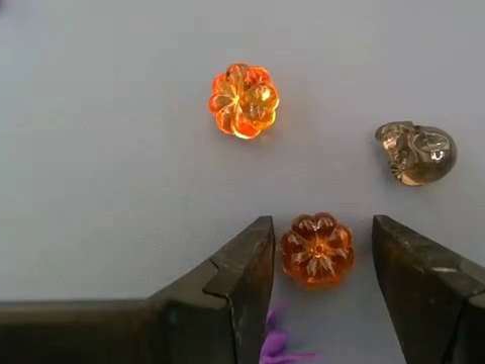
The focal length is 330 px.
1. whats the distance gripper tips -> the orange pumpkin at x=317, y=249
about 0.4 in
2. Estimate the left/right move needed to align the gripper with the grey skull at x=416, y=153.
1.1 in to the right
